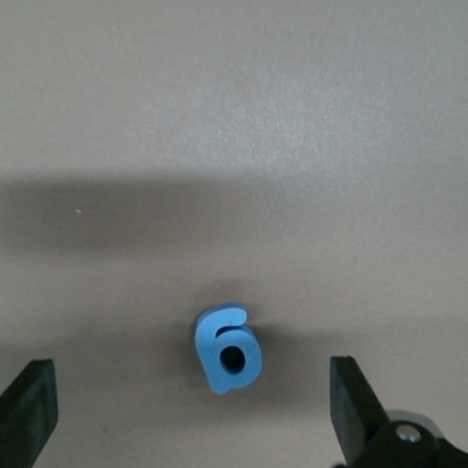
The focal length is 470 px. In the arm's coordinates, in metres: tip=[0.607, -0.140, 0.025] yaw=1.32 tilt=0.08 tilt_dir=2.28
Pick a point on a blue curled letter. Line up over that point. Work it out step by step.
Blue curled letter: pixel (228, 349)
Going straight down, the gripper lands at: (194, 342)
Offset right in the image ≈ 0.014 m
Offset up in the image ≈ -0.005 m
Image right, in the arm's axes = (cos(yaw), sin(yaw)) = (cos(1.32), sin(1.32)) = (0.248, 0.969)
Image up, in the arm's axes = (-sin(yaw), cos(yaw)) = (-0.969, 0.248)
Move = offset right × image right + offset up × image up = 0.014 × (0.248, 0.969) + (-0.005) × (-0.969, 0.248) = (0.008, 0.012) m
Target = tip + move = (0.607, -0.140) + (0.008, 0.012) = (0.615, -0.128) m
Distance to move = √(0.008² + 0.012²) = 0.014 m
Already lined up (within 0.02 m)? 0.014 < 0.02, so yes
